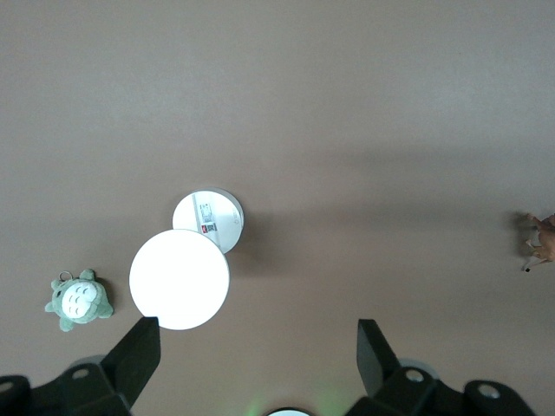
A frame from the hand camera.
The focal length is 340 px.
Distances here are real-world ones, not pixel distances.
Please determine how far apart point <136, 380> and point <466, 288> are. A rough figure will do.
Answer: 66 cm
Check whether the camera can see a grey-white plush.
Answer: yes
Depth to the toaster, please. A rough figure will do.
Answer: no toaster in this image
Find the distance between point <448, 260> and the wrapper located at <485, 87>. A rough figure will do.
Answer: wrapper not found
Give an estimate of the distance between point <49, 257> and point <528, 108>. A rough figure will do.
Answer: 88 cm
